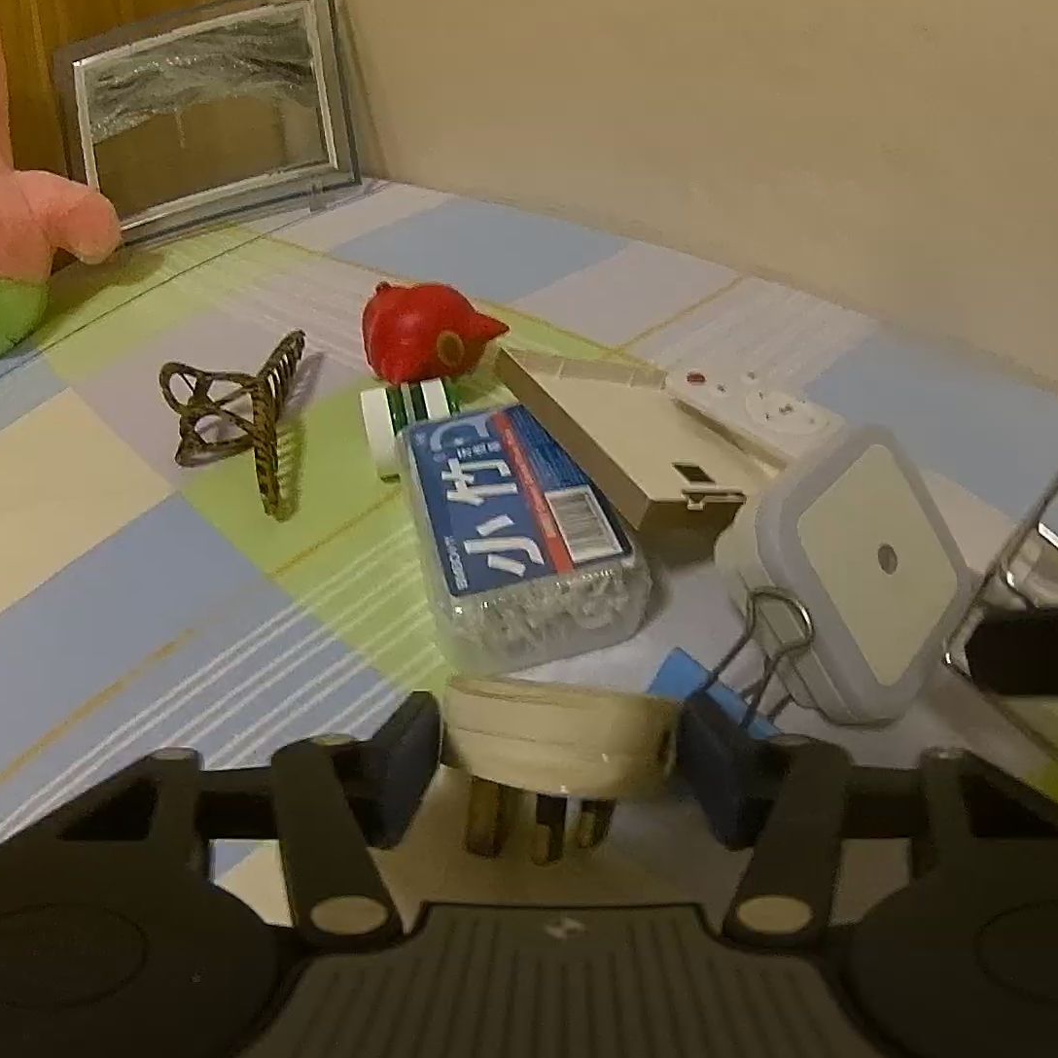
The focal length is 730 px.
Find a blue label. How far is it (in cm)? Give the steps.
Position in the image: (514, 512)
Opposite edges: (427, 514), (582, 473)
Apparent size = sqrt((582 - 427)^2 + (514 - 473)^2) = 160 px
Real size: about 4.5 cm
Depth = focal length * real size / apparent size = 730 * 4.5 / 160 = 20.5 cm
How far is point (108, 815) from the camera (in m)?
0.07
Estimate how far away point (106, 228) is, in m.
0.36
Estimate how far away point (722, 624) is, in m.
0.21
